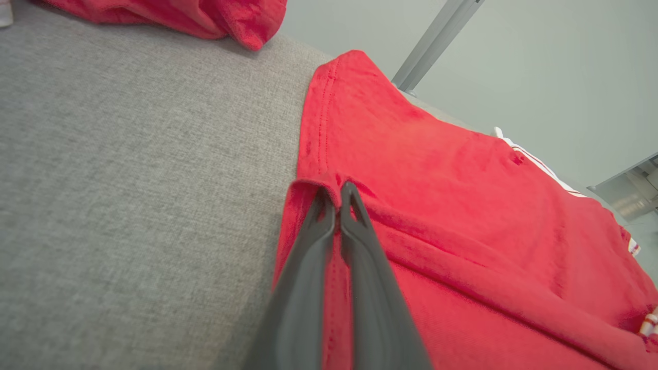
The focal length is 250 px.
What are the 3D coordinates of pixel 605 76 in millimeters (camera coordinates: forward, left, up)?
(592, -699, 255)

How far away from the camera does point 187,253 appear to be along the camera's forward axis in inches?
3.54

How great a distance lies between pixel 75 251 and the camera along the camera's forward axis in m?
0.076

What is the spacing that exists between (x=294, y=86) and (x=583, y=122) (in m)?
0.938

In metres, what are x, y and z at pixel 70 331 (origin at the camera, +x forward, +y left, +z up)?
(0.066, 0.073, -0.044)

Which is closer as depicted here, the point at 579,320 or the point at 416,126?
the point at 579,320

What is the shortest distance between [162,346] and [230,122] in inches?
4.03

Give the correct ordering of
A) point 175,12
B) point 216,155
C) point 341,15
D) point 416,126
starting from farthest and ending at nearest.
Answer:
point 341,15 > point 416,126 > point 175,12 > point 216,155

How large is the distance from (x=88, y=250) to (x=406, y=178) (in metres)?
0.161

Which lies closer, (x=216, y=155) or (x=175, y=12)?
(x=216, y=155)

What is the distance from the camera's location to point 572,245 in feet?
0.662

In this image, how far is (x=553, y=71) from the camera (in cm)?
59.5

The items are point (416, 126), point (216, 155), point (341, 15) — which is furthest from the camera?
point (341, 15)

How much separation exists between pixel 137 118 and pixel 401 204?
0.473 feet

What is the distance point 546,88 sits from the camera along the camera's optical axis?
0.630 meters

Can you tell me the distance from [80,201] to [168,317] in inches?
2.03

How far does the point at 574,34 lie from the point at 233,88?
757 millimetres

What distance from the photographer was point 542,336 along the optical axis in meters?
0.124

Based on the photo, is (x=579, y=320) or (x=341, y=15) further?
(x=341, y=15)

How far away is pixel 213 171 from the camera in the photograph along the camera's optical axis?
0.371 feet

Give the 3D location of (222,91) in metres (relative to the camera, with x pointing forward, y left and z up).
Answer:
(0.147, 0.063, 0.051)

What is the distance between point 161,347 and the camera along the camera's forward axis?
0.073 metres

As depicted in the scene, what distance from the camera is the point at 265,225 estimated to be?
0.358ft
